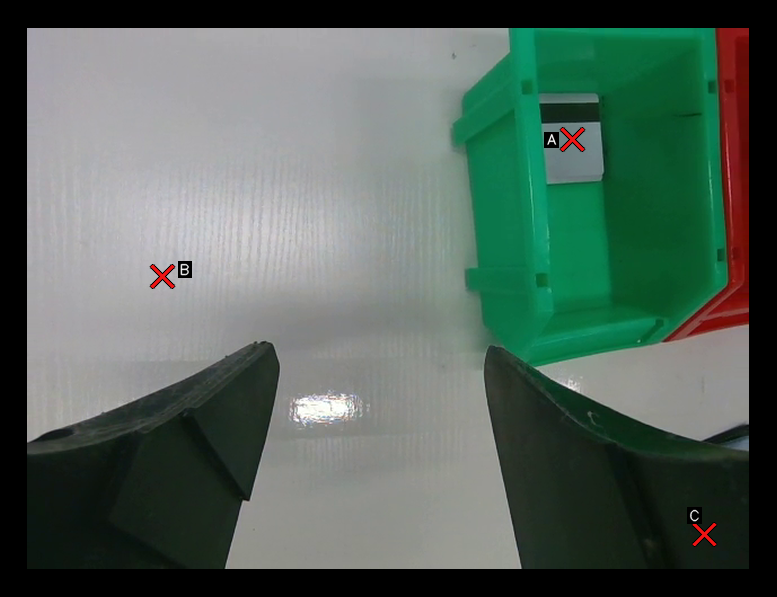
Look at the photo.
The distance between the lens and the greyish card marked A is 0.286 m.
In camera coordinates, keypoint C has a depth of 0.047 m.
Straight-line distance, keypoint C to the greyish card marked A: 0.285 m.
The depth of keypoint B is 0.239 m.
